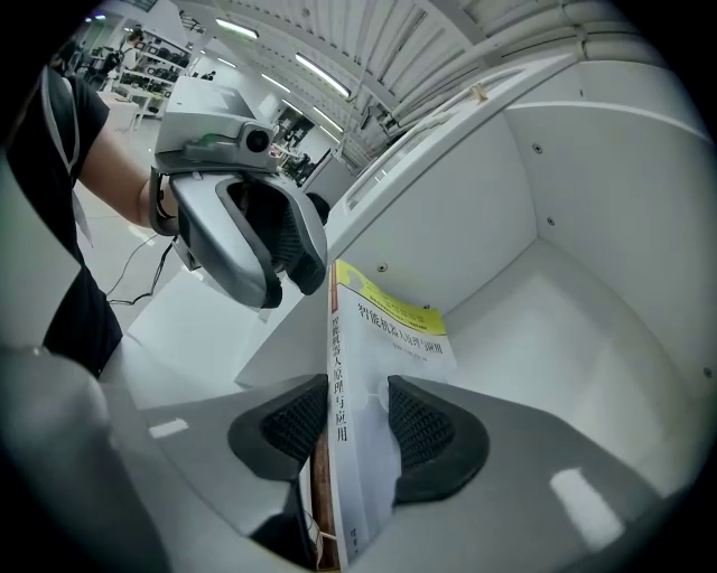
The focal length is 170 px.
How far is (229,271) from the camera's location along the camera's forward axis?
0.202ft

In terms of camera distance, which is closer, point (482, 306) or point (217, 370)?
point (482, 306)

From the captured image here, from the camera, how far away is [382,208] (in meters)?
0.19

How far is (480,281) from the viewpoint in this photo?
280 millimetres

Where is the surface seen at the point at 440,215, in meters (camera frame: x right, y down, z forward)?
(0.107, -0.095, 0.197)

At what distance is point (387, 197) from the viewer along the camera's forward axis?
7.11 inches

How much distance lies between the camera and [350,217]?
8.68 inches

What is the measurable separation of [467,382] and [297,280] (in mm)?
300

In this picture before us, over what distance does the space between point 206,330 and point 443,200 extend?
2.268ft

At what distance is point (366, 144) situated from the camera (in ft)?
10.87

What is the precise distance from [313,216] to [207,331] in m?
0.59

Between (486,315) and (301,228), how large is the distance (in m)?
0.32

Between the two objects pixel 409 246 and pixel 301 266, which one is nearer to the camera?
pixel 301 266

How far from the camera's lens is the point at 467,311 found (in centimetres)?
29.0

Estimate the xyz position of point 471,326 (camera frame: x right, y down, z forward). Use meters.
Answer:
(0.207, 0.068, 0.273)

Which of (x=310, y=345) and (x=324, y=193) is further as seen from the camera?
(x=324, y=193)

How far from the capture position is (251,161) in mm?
99

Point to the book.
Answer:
(387,335)
